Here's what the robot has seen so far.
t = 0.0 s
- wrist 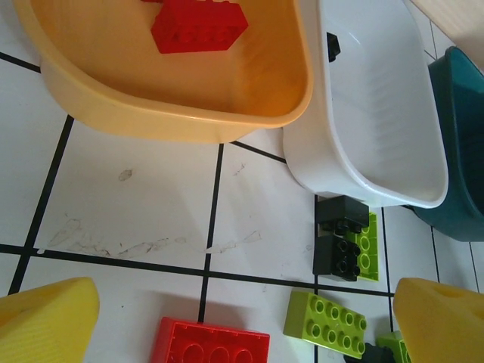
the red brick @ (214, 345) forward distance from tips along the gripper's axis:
3.8cm.
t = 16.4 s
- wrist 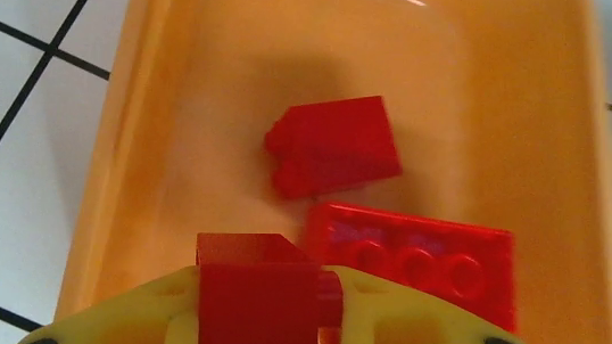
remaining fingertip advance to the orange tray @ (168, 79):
10.5cm.
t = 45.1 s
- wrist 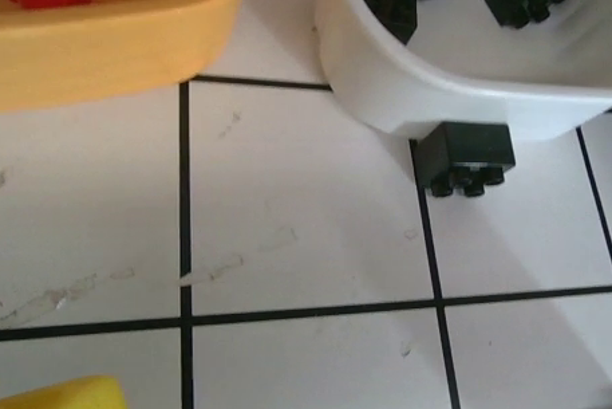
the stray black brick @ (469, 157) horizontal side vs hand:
Right.
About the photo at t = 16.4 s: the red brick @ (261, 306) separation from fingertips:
3.7cm.
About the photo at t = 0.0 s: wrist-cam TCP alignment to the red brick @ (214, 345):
Left 1.6cm, down 8.1cm.
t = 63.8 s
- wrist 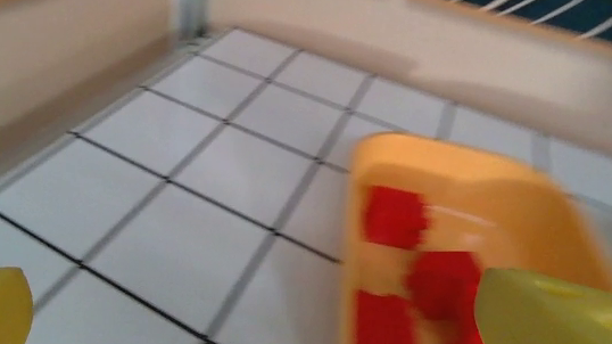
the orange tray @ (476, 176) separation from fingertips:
32.1cm.
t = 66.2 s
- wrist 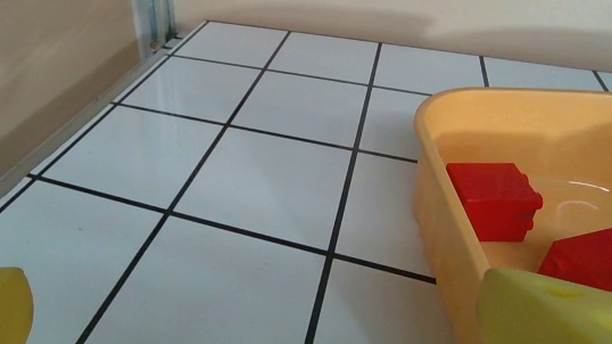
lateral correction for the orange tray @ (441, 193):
Right.
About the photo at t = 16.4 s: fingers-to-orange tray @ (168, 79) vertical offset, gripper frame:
Up 0.7cm.
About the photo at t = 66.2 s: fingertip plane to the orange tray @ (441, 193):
9.5cm.
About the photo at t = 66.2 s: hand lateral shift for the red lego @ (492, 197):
Right 12.8cm.
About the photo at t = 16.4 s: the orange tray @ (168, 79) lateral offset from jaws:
Left 3.4cm.
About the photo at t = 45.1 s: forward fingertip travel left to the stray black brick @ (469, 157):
13.2cm.
